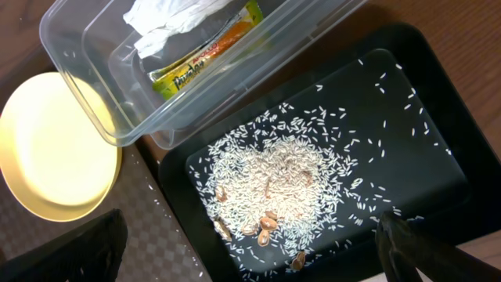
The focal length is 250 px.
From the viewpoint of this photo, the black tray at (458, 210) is 23.1 centimeters away.
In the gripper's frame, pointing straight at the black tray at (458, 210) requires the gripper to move down.
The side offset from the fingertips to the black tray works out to 19.3 centimeters right.
